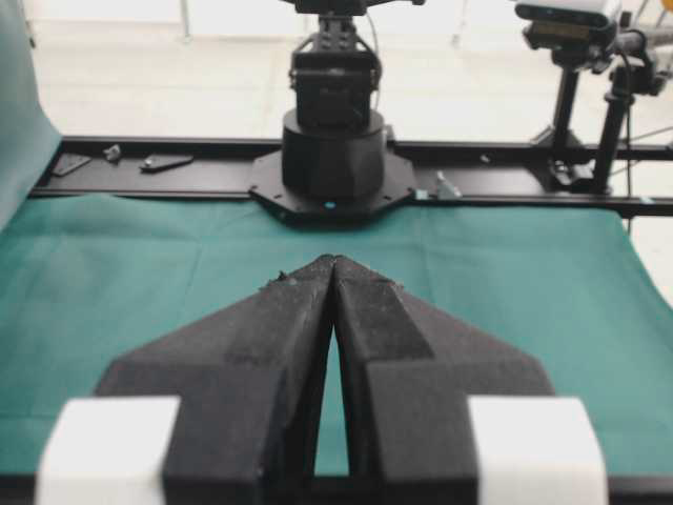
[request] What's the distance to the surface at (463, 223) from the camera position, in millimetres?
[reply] 686
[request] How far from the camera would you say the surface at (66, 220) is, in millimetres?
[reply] 650
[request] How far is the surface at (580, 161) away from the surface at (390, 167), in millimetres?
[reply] 264
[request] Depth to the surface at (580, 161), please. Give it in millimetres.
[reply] 844
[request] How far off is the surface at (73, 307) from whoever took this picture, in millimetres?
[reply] 540
